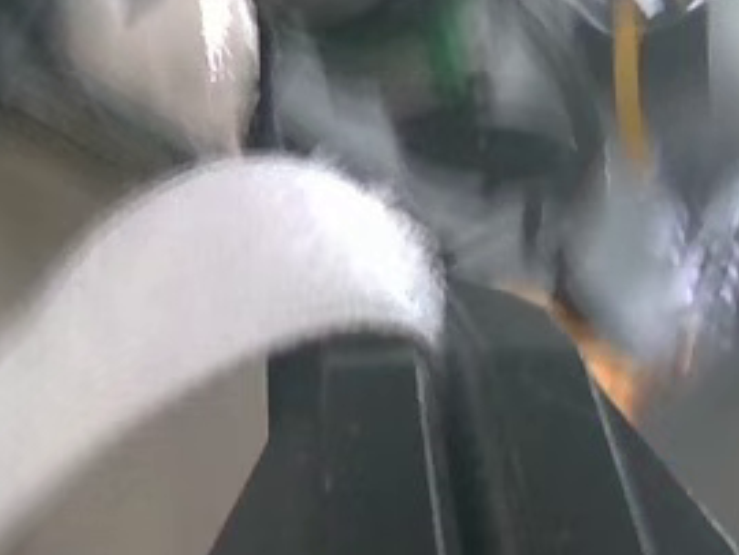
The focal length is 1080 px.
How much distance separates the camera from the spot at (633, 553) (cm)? 6.1 cm
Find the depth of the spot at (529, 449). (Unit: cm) 6.5 cm
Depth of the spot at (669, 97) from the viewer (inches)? 13.5 in
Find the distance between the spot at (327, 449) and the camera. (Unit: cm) 6.6 cm
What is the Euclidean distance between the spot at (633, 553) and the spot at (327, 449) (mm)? 19 mm
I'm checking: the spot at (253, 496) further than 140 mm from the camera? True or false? false
